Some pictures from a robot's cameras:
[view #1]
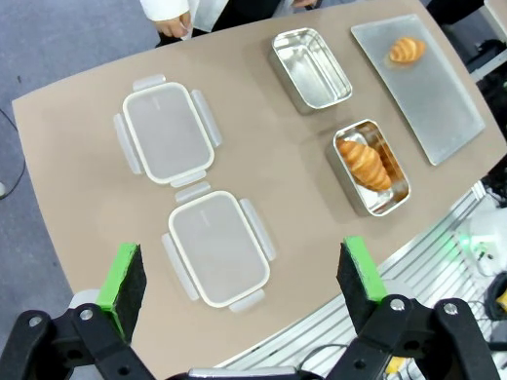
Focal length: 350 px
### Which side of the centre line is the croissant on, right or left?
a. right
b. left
a

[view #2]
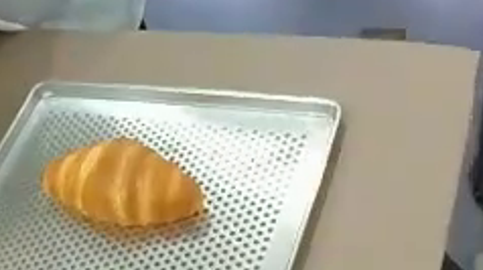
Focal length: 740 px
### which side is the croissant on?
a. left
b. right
a

